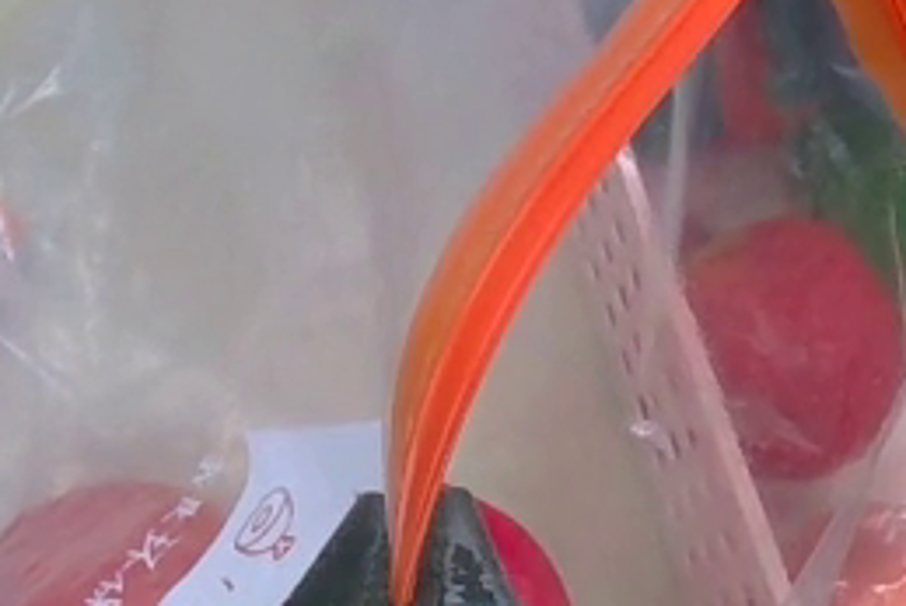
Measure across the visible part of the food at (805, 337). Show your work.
Real span ≈ 7.1 cm
Edges: (762, 221), (851, 461)
Span in pixels = √((851 − 762)² + (461 − 221)²) = 256 px
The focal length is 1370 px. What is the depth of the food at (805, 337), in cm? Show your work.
Distance = focal length × real span / span in pixels = 1370 × 7.1 / 256 = 38.0 cm
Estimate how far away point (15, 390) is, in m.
0.379
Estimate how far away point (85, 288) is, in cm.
39.4
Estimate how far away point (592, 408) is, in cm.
41.6
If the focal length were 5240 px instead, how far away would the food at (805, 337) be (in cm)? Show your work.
Distance = focal length × real span / span in pixels = 5240 × 7.1 / 256 = 145.3 cm
